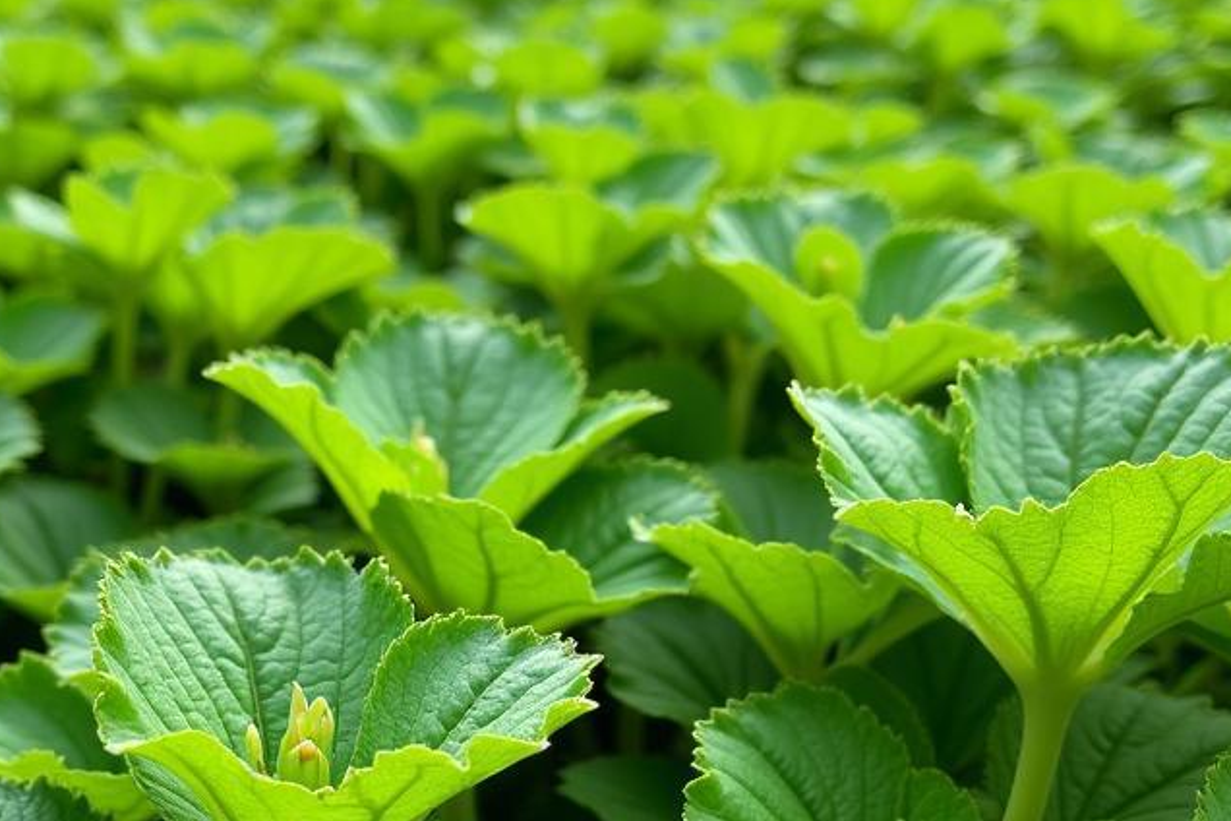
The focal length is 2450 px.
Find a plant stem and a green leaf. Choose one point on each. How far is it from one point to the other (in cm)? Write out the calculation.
Plant stem: pixel (1026, 787), depth ~ 39.7 cm
Green leaf: pixel (335, 659), depth ~ 40.4 cm
Gap in the image plane ~ 11.4 cm
Depth gap = 40.4 - 39.7 = 0.7 cm
Total distance = sqrt(gap in the image plane**2 + depth gap**2) = sqrt(11.4**2 + 0.7**2) = 11.4 cm
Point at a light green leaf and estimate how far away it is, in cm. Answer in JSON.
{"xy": [438, 409], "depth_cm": 49.6}
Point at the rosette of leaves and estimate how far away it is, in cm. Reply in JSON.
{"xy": [1075, 516], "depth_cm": 36.7}
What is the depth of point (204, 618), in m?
0.403
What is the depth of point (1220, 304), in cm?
50.7
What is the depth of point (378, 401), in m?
0.491
